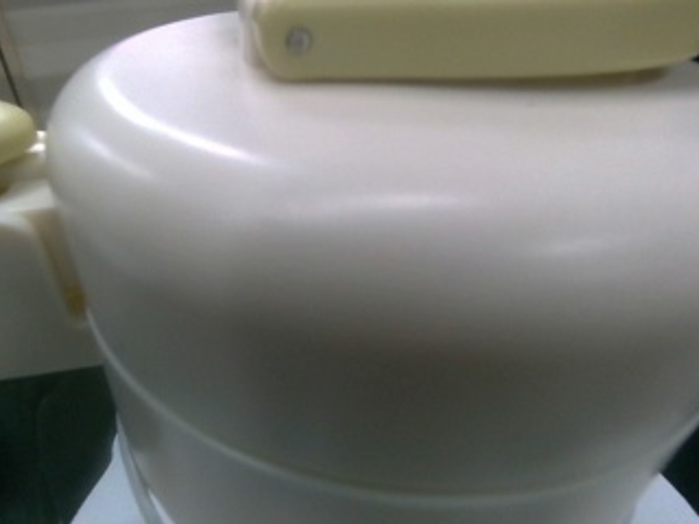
Comparing the spot at (22, 101) with the spot at (180, 276), the object at greater depth is the spot at (22, 101).
The direct distance between the cream lid at (400, 271) and the spot at (75, 383) works out to 2.0 inches.
From the lens, the cream lid at (400, 271) is about 1.8 inches away.
Relative to the camera, the spot at (538, 426) sits at a depth of 2.1 inches.
The image puts the spot at (25, 215) at a depth of 2.0 inches.
Looking through the camera, the spot at (92, 217) is about 1.9 inches away.
The distance between the camera and the spot at (75, 383) comes out to 2.5 inches.
